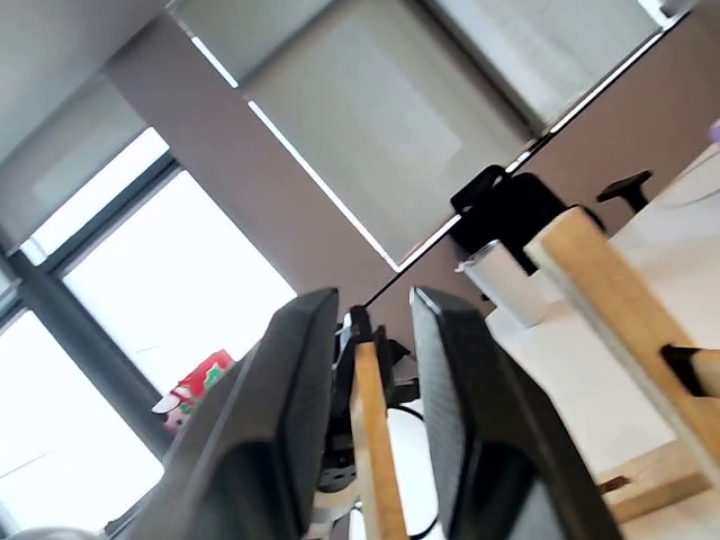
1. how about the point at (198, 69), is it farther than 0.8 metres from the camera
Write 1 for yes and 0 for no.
1
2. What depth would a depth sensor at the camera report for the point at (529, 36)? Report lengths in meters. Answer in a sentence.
The point at (529, 36) appears at a camera distance of 1.92 metres.
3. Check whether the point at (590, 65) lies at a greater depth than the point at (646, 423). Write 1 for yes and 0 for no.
1
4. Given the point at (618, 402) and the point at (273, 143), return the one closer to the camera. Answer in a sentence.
Of the point at (618, 402) and the point at (273, 143), the one in front from the camera's view is the point at (618, 402).
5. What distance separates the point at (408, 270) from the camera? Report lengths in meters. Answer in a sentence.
The camera sees the point at (408, 270) at a depth of 1.79 metres.
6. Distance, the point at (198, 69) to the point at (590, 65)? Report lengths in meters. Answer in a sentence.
A string stretched from the point at (198, 69) to the point at (590, 65) would measure 2.15 metres.
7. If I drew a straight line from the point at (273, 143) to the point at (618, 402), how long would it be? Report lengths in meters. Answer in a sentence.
The real-world distance between the point at (273, 143) and the point at (618, 402) is approximately 1.82 metres.
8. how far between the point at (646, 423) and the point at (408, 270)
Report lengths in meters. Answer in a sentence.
Between the point at (646, 423) and the point at (408, 270), the distance is 1.48 metres.
